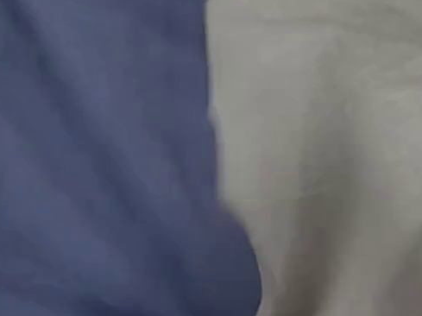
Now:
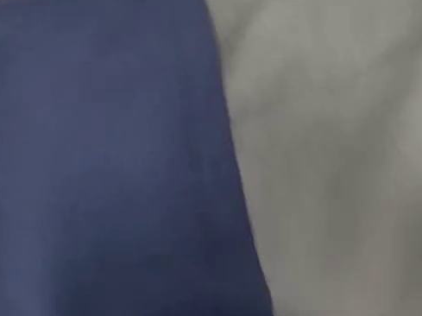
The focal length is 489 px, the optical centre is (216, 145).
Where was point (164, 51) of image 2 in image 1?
out of view
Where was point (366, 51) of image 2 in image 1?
out of view
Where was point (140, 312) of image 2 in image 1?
out of view
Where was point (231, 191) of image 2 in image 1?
out of view
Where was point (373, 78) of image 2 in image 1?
out of view
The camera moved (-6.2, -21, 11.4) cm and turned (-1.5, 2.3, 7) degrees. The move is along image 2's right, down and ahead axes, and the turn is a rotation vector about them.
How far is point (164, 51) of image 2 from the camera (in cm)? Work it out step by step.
In image 1: out of view, so can't triangulate
Estimated depth ≈ 23.3 cm
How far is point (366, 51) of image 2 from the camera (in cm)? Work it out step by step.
In image 1: out of view, so can't triangulate
Estimated depth ≈ 22.0 cm
